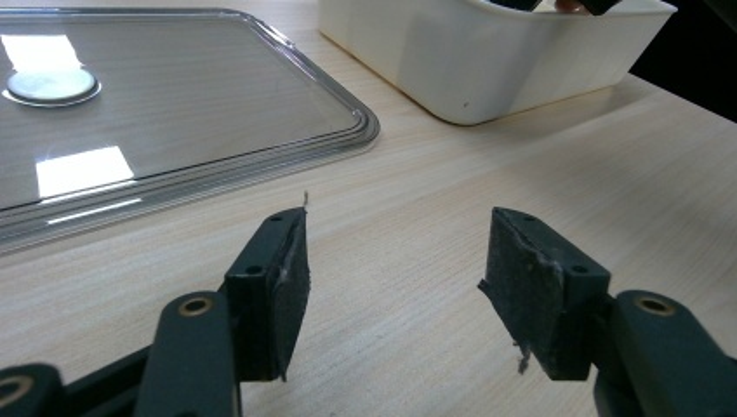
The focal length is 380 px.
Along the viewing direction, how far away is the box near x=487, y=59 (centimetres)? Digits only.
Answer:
22.1
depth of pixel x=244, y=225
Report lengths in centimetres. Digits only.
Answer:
15.8
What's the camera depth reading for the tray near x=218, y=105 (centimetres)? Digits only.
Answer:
21.8
